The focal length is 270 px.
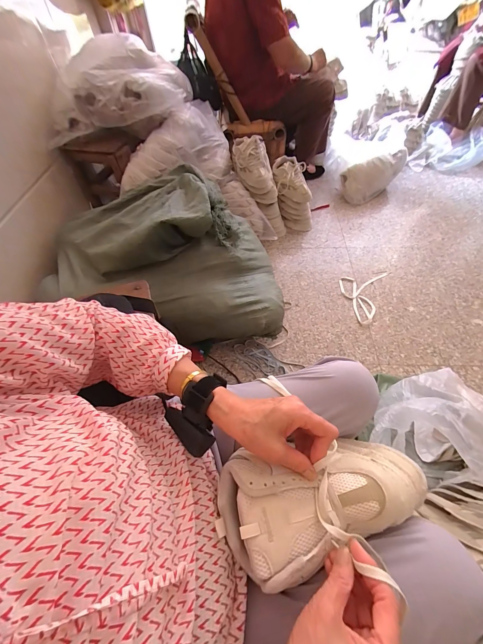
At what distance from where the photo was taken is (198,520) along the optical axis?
0.962ft

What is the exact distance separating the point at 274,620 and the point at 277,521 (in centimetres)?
10.4

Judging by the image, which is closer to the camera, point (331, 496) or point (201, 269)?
point (331, 496)

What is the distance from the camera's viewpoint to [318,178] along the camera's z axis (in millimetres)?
1608

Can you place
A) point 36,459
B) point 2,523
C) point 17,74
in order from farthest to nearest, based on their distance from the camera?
point 17,74
point 36,459
point 2,523

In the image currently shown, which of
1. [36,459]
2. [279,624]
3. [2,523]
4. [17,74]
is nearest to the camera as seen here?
[2,523]

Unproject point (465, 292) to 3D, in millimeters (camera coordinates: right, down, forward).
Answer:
(902, -120, 1081)

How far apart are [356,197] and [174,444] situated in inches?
60.75

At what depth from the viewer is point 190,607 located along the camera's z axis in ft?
0.79

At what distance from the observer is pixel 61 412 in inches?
10.46

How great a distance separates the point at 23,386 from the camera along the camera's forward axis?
0.853 ft

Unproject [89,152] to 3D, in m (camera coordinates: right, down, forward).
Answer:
(-0.521, -0.578, 0.917)

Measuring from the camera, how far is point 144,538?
227 millimetres

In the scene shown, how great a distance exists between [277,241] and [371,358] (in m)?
0.67

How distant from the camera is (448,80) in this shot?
1618 mm

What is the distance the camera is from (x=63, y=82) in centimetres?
76.8

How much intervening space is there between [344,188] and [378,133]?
0.58m

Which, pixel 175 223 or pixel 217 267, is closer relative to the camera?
pixel 175 223

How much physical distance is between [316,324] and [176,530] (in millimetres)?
856

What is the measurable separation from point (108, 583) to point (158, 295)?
646 mm

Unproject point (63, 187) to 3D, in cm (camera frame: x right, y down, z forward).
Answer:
(-67.0, -50.7, 100.9)

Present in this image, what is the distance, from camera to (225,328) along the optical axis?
850 mm

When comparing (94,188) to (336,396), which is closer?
(336,396)
